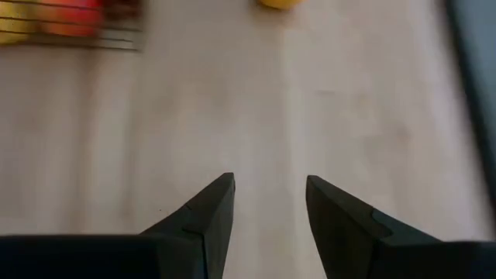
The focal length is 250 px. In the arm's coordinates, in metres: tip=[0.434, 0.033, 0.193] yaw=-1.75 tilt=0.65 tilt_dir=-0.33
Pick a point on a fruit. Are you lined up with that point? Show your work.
Fruit: at (80, 15)
Spot straight below the gripper: (240, 202)
Offset right in the image ≈ -0.206 m
Offset up in the image ≈ 0.221 m
Image right, in the arm's axes = (cos(yaw), sin(yaw)) = (cos(-1.75), sin(-1.75)) = (-0.178, -0.984)
Image up, in the arm's axes = (-sin(yaw), cos(yaw)) = (0.984, -0.178)
Move = offset right * image right + offset up * image up = -0.206 * (-0.178, -0.984) + 0.221 * (0.984, -0.178) = (0.254, 0.163) m
Target = tip + move = (0.434, 0.033) + (0.254, 0.163) = (0.688, 0.196) m
Length of the move = sqrt(0.254^2 + 0.163^2) = 0.302 m
Lined up (within 0.02 m)? 0.302 >= 0.02, so no
